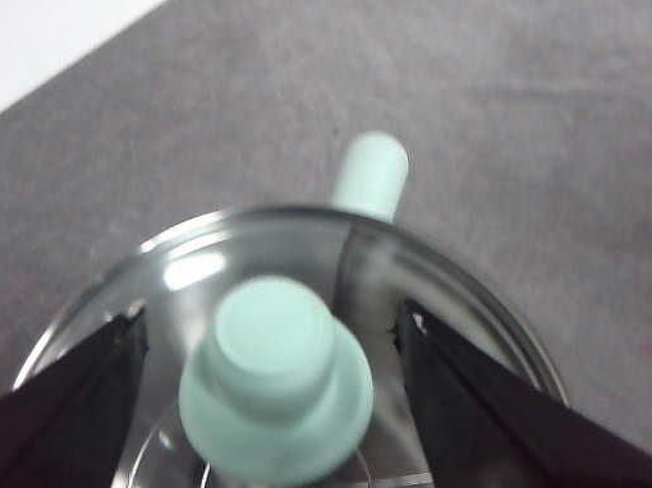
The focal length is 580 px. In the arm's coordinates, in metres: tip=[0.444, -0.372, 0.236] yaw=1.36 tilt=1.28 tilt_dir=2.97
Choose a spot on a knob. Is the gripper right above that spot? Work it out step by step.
Knob: at (276, 380)
Spot straight below the gripper: (285, 363)
Gap right in the image ~ -0.003 m
Gap up in the image ~ -0.003 m
Image right, in the arm's axes = (cos(yaw), sin(yaw)) = (cos(1.36), sin(1.36)) = (0.209, 0.978)
Image up, in the arm's axes = (-sin(yaw), cos(yaw)) = (-0.978, 0.209)
Move = gap right * image right + gap up * image up = -0.003 * (0.209, 0.978) + (-0.003) * (-0.978, 0.209) = (0.002, -0.004) m
Target = tip + move = (0.444, -0.372) + (0.002, -0.004) = (0.446, -0.376) m
Distance to move = sqrt(0.002**2 + (-0.004)**2) = 0.004 m
Lined up (within 0.02 m)? 0.004 < 0.02, so yes
